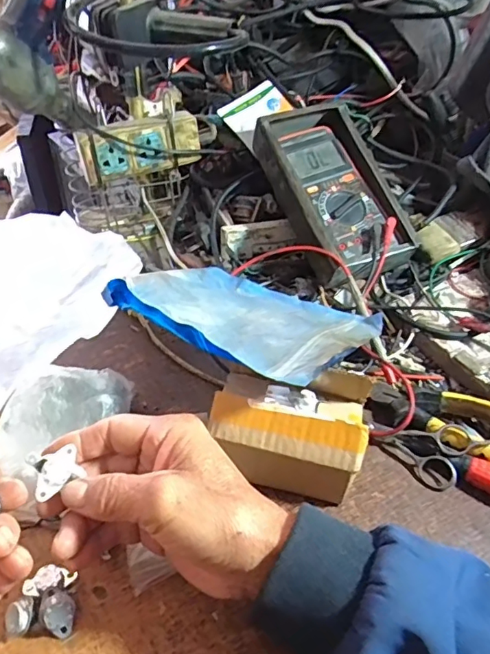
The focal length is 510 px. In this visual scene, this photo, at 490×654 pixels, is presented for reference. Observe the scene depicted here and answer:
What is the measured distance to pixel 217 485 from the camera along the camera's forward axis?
27.9 cm

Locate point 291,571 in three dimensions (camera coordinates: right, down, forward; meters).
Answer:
(0.023, 0.124, 0.260)

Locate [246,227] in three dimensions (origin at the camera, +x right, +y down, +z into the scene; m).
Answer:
(0.001, -0.118, 0.609)

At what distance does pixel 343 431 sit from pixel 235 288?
0.20 meters

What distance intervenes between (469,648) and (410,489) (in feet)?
0.49

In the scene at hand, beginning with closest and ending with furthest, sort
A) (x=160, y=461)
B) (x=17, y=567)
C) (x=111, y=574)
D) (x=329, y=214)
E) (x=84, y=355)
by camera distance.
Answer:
1. (x=17, y=567)
2. (x=160, y=461)
3. (x=111, y=574)
4. (x=84, y=355)
5. (x=329, y=214)

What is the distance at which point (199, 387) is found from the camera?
46.6 centimetres

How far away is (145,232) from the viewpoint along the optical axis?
674 mm

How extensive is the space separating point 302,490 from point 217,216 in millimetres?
371

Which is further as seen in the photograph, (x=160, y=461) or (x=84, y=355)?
(x=84, y=355)

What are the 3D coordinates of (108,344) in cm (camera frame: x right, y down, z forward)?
(-13.4, 1.7, 50.2)

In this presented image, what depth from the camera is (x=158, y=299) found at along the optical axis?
43.4cm

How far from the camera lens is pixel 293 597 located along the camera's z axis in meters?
0.26

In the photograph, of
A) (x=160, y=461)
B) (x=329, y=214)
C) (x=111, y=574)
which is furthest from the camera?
(x=329, y=214)

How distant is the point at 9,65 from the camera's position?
46.6cm

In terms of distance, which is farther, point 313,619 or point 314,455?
point 314,455

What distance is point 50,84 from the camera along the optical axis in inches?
19.89

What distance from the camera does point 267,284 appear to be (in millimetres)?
593

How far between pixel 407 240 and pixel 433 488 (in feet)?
0.91

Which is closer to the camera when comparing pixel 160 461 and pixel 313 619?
pixel 313 619

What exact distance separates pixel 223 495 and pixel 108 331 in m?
0.29

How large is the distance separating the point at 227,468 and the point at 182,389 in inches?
7.02

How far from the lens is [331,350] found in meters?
0.36
